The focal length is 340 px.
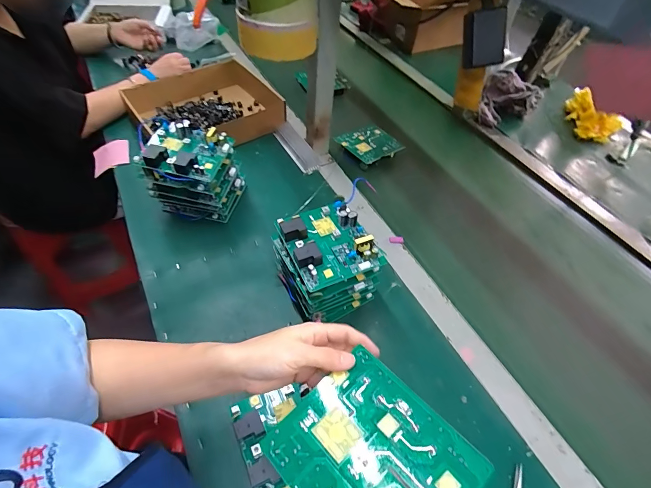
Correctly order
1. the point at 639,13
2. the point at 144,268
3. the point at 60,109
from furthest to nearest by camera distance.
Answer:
1. the point at 60,109
2. the point at 144,268
3. the point at 639,13

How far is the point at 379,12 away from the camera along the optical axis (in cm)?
115.6

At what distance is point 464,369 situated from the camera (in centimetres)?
50.5

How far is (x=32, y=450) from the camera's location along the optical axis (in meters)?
0.188

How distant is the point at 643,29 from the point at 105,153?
2.813 ft

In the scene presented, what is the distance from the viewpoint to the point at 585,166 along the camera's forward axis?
82.5 cm

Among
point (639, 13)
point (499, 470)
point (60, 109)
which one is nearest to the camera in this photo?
point (639, 13)

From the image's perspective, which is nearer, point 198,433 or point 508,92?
point 198,433

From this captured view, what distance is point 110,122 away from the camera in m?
0.768

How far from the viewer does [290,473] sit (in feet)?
0.829

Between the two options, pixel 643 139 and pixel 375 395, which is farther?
pixel 643 139

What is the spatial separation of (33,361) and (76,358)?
0.048 metres

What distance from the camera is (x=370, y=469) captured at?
25.2cm

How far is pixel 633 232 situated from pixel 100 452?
35.96 inches

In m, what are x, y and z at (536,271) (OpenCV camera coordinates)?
(0.403, 0.052, 0.658)

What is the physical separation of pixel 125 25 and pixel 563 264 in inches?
44.61

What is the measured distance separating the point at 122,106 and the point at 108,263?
823 millimetres

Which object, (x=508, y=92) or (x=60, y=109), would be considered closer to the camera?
(x=60, y=109)

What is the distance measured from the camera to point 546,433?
458 mm

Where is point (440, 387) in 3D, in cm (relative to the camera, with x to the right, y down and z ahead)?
(16.4, 20.5, 49.1)

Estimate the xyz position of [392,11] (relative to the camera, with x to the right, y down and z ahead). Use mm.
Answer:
(216, -748, 1108)

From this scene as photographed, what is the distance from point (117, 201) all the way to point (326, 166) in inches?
23.40

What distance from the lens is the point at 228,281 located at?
57.4 centimetres
